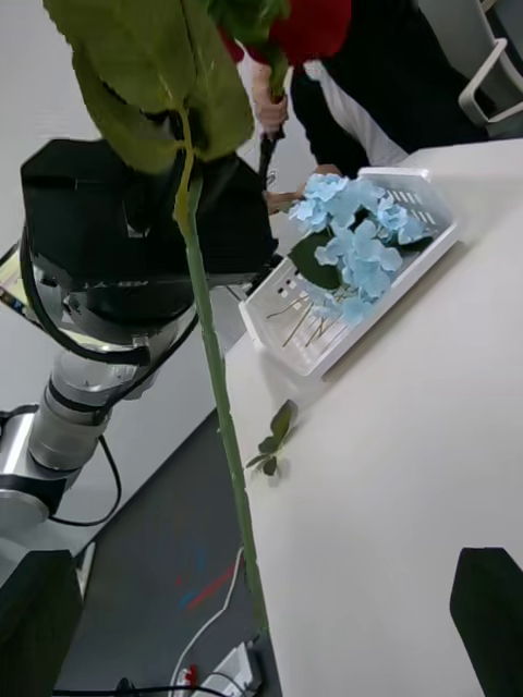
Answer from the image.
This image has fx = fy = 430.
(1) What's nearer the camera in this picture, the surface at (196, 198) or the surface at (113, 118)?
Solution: surface at (113, 118)
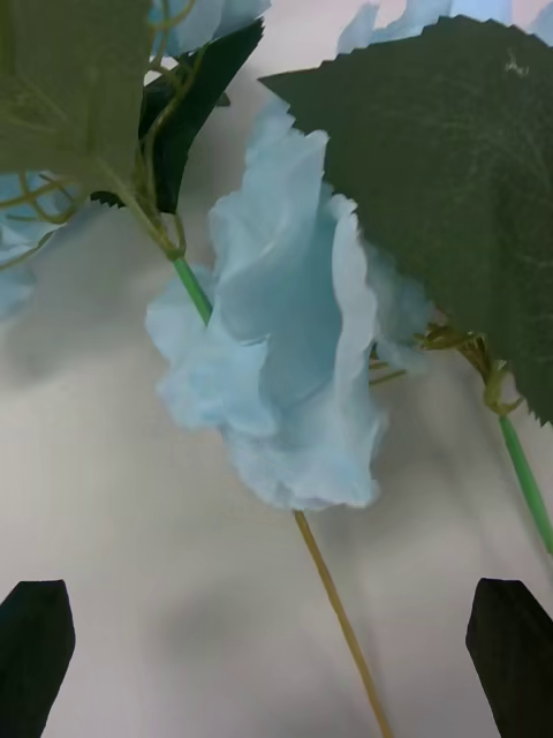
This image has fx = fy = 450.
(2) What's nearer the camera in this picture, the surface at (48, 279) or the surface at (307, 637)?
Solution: surface at (307, 637)
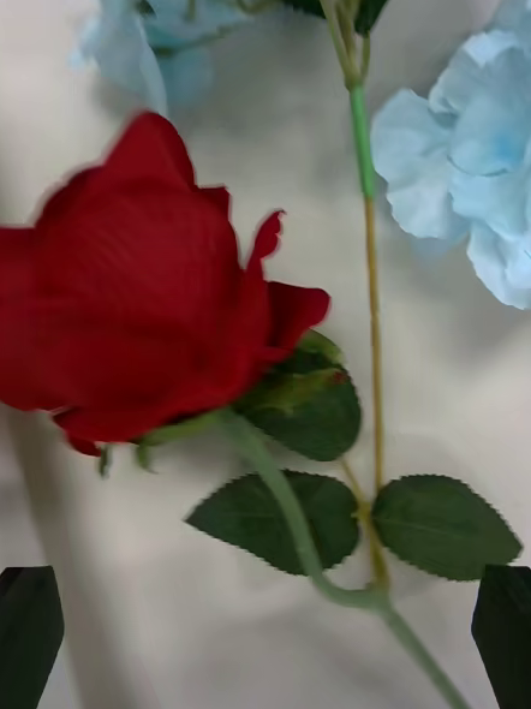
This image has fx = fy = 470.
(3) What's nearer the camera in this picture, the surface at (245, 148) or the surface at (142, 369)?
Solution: surface at (142, 369)
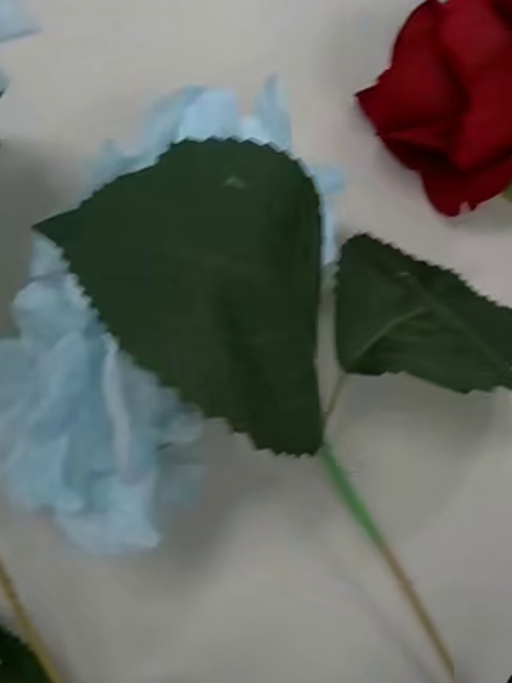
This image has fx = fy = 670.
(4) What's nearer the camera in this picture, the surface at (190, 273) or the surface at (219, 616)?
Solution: surface at (190, 273)
